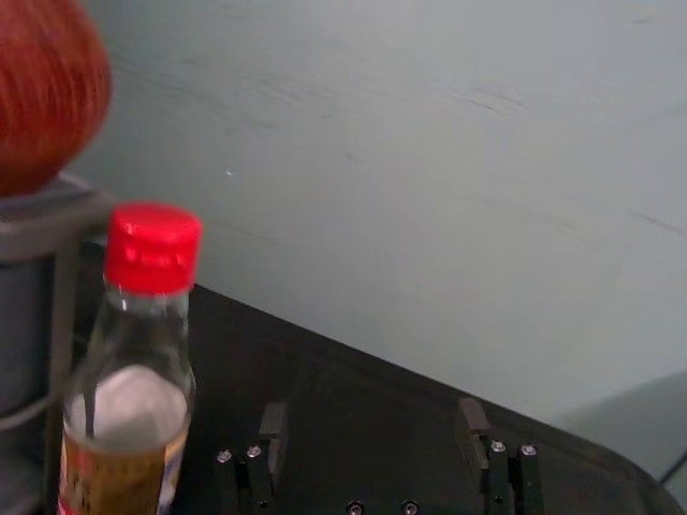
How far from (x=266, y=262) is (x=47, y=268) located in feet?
1.90

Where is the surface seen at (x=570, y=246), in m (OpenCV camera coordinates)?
(0.338, -0.018, 0.623)

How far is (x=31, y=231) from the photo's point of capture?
0.13 meters

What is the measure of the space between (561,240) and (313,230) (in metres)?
0.38

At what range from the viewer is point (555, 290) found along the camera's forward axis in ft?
2.12

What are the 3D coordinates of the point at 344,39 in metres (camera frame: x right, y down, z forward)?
(0.002, -0.314, 0.601)

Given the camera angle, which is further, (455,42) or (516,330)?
(516,330)

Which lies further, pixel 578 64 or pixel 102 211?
pixel 578 64

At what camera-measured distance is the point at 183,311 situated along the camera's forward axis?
15.9cm

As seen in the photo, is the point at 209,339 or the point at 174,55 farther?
the point at 174,55

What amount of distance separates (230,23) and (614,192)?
23.99 inches

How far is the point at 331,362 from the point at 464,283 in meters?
0.36

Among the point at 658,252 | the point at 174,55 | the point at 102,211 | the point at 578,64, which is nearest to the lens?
the point at 102,211

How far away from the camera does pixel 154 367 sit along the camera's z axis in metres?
0.16

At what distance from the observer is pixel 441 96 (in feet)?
1.96

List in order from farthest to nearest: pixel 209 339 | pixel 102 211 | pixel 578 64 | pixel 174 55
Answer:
pixel 174 55
pixel 578 64
pixel 209 339
pixel 102 211

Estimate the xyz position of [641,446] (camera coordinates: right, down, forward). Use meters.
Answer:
(0.498, 0.315, 0.698)

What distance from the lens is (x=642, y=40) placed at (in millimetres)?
530

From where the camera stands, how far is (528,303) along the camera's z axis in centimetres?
66.3

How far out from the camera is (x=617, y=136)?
567 mm

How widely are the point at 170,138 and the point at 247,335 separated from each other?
0.47 m

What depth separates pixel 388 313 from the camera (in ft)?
2.37

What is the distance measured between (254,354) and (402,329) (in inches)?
15.96
